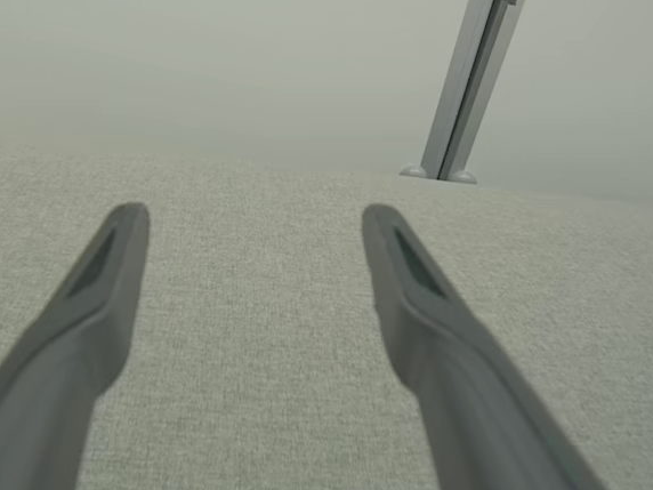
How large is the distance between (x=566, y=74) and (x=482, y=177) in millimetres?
171

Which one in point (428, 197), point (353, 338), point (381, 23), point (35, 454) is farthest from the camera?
point (381, 23)

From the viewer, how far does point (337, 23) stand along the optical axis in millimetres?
661

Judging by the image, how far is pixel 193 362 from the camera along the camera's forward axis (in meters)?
0.25

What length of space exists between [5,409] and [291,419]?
18.3 centimetres

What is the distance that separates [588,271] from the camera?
37.6 cm

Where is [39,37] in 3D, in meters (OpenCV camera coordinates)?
(-0.355, -0.256, 0.638)

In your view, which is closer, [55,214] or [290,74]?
[55,214]

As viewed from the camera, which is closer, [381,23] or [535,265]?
[535,265]

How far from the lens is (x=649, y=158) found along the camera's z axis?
31.59 inches

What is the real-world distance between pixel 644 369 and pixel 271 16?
533 mm

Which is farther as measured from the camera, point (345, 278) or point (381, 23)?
point (381, 23)

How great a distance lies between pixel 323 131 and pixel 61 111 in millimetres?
350

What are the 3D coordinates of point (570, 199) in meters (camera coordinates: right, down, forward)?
(0.208, -0.040, 0.499)

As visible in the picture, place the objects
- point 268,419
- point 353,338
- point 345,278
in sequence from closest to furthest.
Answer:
point 268,419 → point 353,338 → point 345,278

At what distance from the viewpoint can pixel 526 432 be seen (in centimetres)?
6.6

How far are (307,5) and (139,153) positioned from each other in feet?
1.08

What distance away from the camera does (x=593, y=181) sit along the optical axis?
81.8 centimetres

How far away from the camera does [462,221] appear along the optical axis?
0.41 metres

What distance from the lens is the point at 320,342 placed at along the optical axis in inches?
10.92

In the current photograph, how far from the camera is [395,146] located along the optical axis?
2.496ft

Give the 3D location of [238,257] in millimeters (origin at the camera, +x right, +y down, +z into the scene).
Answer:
(-51, 7, 322)

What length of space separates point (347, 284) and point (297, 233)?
56 millimetres
